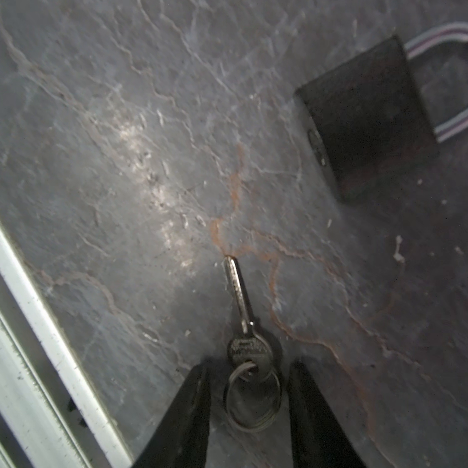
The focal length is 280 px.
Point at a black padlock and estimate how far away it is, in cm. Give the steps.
Pixel: (371, 133)
Opposite edges: (375, 45), (435, 155)
Apparent span = √((435 - 375)² + (155 - 45)²) = 125 px
True span ≈ 3.1 cm
Depth = focal length × true span / apparent span = 280 × 3.1 / 125 = 6.9 cm
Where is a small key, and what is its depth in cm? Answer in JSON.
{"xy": [249, 348], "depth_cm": 9.5}
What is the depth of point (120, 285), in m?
0.10
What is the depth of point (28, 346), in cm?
10.3
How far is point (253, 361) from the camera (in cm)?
9.5
